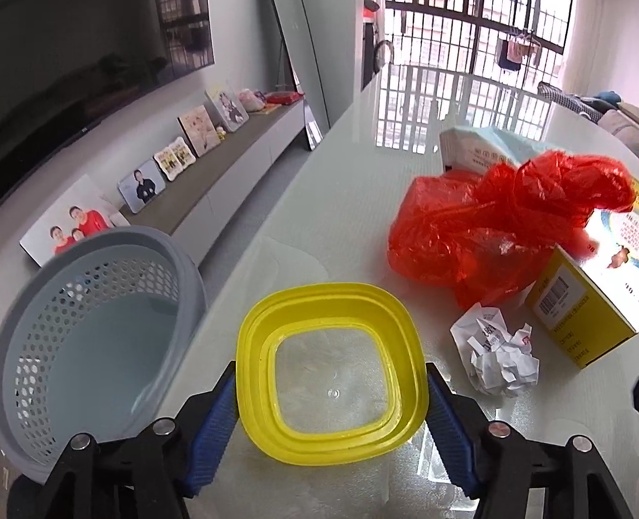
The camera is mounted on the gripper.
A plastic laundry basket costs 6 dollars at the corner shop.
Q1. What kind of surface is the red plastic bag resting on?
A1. A shiny, light-coloured tabletop

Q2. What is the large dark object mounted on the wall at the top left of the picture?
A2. A television

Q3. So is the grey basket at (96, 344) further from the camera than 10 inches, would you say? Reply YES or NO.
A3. YES

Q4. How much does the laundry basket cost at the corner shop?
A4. 6 dollars

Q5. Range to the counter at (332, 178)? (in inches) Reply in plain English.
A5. The camera's distance to the counter at (332, 178) comes out to 11.0 inches.

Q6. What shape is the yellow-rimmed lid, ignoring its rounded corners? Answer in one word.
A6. Square

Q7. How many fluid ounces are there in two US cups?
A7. There are 16 US fluid ounces in two US cups.

